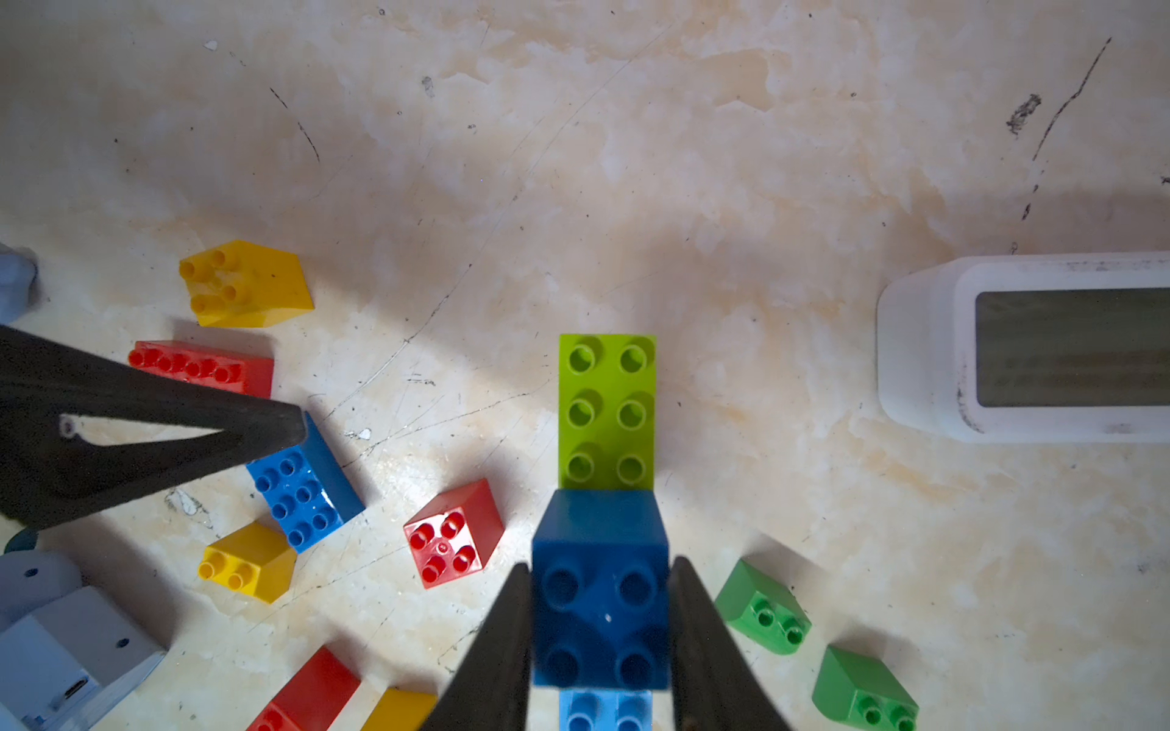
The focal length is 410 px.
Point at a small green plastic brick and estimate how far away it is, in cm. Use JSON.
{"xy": [607, 363], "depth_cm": 13.1}
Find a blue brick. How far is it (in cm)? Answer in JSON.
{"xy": [302, 483], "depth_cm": 22.0}
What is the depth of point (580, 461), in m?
0.130
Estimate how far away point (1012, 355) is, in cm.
17.3
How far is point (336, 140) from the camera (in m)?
0.230
